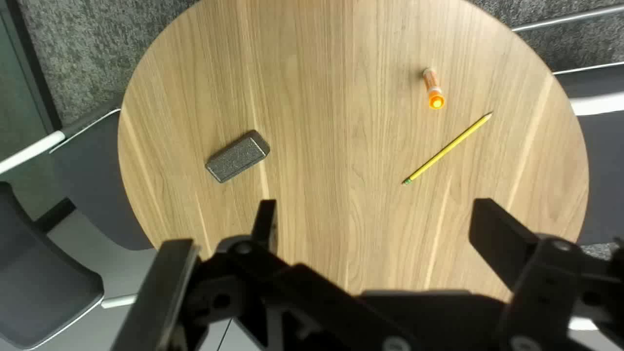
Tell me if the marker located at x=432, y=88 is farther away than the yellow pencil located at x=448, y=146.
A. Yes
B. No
B. No

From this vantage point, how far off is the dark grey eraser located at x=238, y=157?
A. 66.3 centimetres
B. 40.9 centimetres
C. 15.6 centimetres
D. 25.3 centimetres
A. 66.3 centimetres

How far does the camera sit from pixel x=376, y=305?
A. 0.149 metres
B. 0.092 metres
B. 0.092 metres

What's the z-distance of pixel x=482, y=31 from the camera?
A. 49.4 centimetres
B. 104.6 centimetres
A. 49.4 centimetres

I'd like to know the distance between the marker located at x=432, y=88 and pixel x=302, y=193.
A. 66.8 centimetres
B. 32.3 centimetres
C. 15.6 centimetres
B. 32.3 centimetres

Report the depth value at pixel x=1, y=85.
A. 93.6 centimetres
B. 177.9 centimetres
B. 177.9 centimetres

